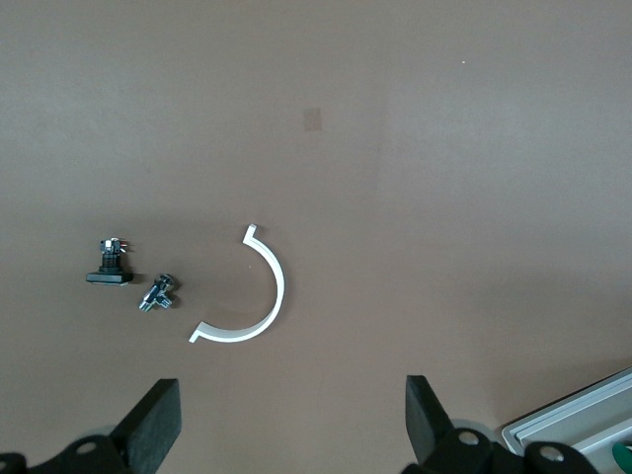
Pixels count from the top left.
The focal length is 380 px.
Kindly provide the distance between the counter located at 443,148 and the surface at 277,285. 29.9 centimeters
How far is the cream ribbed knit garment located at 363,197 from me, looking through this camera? Cream ribbed knit garment not found
